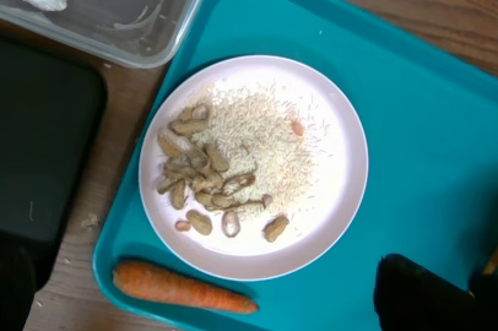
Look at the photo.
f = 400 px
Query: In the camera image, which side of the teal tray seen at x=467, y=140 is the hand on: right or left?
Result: left
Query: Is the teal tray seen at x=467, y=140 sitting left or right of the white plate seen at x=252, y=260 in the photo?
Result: right
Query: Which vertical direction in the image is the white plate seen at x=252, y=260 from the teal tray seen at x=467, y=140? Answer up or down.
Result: down
